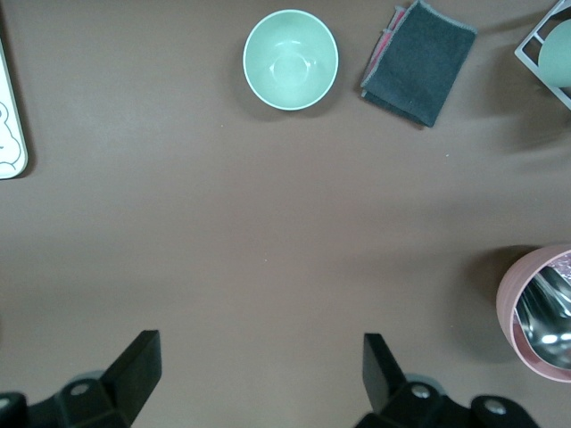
The real-world distance between point [252, 349] and point [246, 76] is approximately 16.4 inches.
The pink cup at [507, 302] lies at roughly 18.6 inches from the camera.
Measured from the camera, point [556, 283] is 19.5 inches away.
The distance from the camera to point [321, 19] is 18.7 inches.
In this photo, of point [246, 76] and point [252, 349], the more distant one is point [252, 349].
